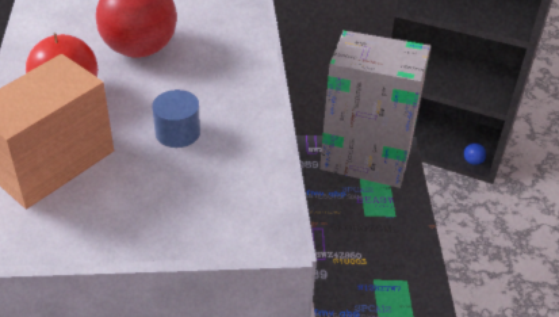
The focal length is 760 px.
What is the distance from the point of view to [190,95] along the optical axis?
0.639 meters

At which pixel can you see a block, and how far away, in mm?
[42,129], 552 mm

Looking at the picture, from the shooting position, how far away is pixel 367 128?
897 millimetres

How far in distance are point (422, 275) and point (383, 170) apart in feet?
0.461

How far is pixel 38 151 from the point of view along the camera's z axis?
22.05 inches

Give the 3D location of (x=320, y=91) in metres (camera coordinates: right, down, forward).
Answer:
(0.069, -0.116, 1.329)

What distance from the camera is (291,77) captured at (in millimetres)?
1307

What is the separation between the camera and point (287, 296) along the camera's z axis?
577mm

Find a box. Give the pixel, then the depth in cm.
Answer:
(372, 106), 87.3 cm

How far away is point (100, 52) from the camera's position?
28.81 inches

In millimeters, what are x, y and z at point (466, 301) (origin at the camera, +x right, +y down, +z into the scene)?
(428, 329, 1859)

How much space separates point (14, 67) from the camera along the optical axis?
0.711 meters

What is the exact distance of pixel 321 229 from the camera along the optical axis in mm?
895
